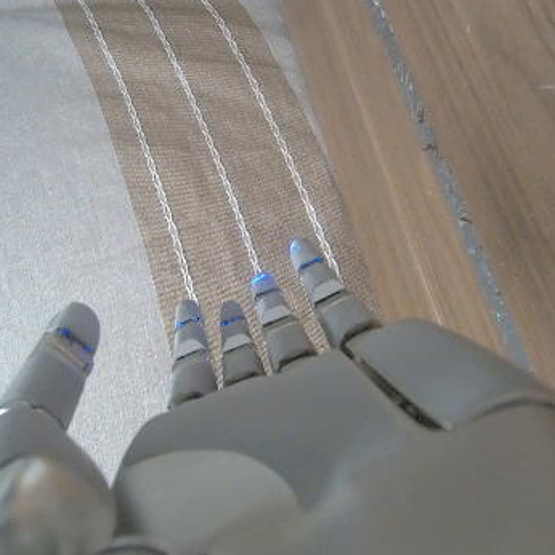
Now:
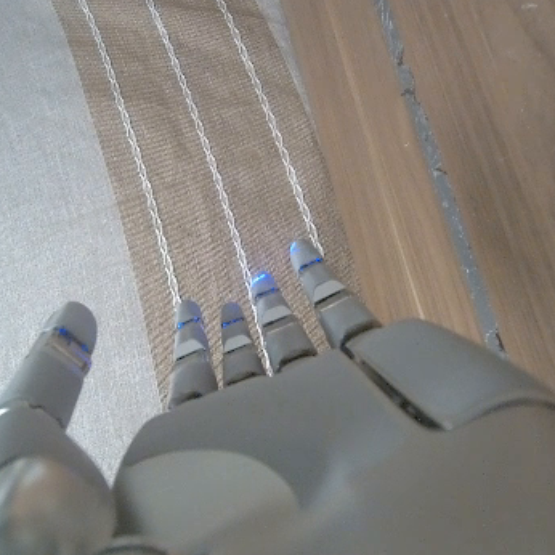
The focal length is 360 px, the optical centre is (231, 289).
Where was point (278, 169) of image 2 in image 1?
[298, 207]
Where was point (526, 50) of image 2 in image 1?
[548, 124]
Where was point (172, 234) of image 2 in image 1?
[197, 273]
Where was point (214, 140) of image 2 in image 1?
[235, 182]
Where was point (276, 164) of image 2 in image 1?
[296, 203]
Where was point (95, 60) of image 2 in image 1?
[122, 111]
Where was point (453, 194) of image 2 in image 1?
[480, 243]
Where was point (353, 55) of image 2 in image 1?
[372, 108]
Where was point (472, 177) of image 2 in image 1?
[499, 229]
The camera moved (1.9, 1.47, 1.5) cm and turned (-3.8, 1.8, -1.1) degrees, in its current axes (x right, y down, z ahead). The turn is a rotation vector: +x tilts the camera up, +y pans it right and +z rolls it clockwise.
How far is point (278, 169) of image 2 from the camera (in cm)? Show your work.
In image 1: (298, 207)
Lens distortion: small, but non-square pixels can throw off triangulation
Depth by eye ≈ 53.2 cm
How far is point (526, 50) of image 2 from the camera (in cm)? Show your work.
In image 1: (548, 124)
Lens distortion: small, but non-square pixels can throw off triangulation
Depth by eye ≈ 15.7 cm
